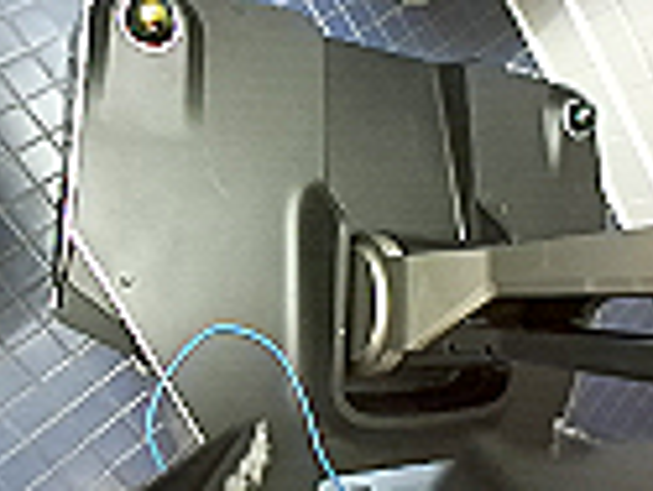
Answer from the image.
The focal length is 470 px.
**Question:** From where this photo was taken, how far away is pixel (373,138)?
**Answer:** 540 mm

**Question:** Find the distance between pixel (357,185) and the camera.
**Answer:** 515 mm

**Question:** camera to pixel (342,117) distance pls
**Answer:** 530 mm

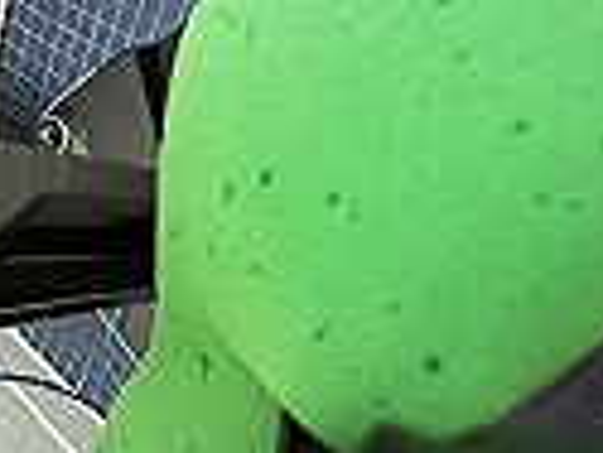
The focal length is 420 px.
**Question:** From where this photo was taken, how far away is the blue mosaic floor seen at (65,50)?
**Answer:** 934 mm

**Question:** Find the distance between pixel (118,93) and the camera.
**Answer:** 542 mm

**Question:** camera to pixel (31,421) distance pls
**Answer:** 1006 mm

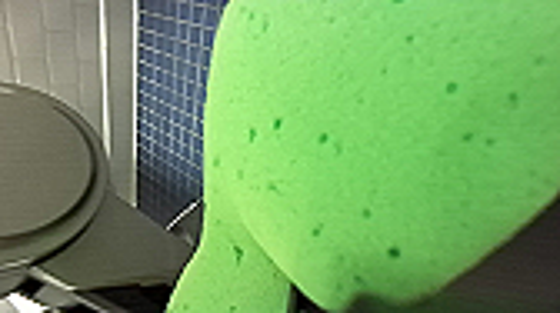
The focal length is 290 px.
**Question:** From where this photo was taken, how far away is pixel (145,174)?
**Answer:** 1175 mm

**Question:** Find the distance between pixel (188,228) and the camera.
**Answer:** 570 mm

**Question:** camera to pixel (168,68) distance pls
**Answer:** 936 mm

